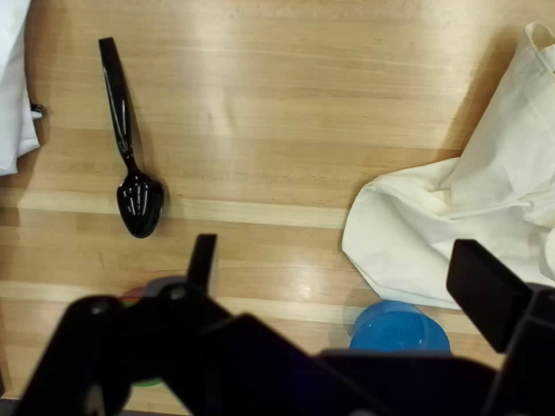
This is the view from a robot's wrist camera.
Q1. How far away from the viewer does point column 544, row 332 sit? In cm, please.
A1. Depth: 9.6 centimetres.

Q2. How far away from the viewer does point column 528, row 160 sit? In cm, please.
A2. Depth: 42.0 centimetres.

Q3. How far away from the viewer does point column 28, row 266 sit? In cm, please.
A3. Depth: 55.1 centimetres.

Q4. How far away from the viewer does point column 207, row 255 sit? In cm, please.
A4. Depth: 13.5 centimetres.

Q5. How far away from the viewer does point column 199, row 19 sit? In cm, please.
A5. Depth: 45.3 centimetres.

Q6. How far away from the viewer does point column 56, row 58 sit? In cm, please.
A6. Depth: 46.8 centimetres.

